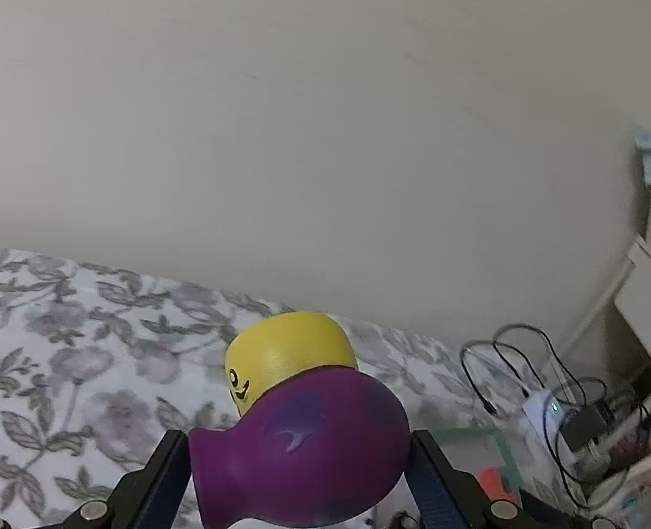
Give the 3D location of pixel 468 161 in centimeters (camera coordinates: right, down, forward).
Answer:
(16.9, -12.8, 41.4)

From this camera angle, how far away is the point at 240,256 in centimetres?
45.8

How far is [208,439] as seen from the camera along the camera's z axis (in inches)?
3.65

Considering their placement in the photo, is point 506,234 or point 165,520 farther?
point 506,234

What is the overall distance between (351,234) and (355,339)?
127mm

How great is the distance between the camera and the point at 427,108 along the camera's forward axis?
382 millimetres

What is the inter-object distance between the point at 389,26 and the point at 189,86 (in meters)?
0.216

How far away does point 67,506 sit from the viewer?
181 mm

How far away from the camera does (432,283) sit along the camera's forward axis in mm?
501

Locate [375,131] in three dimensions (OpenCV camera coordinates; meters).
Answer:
(0.056, -0.149, 0.395)

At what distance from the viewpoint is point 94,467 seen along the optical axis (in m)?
0.217

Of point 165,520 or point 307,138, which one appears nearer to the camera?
point 165,520

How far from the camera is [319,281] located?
484mm

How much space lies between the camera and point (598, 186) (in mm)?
424

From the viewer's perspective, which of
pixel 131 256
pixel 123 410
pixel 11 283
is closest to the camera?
pixel 123 410

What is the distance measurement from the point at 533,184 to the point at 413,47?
0.228m

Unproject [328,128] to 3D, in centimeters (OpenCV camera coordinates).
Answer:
(0.5, -14.9, 39.0)

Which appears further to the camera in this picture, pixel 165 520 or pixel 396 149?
pixel 396 149

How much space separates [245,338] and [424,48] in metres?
0.371

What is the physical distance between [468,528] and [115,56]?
1.536 feet

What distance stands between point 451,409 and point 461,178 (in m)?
0.271

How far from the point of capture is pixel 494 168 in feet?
1.377

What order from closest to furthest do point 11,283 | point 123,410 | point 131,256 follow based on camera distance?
point 123,410
point 11,283
point 131,256
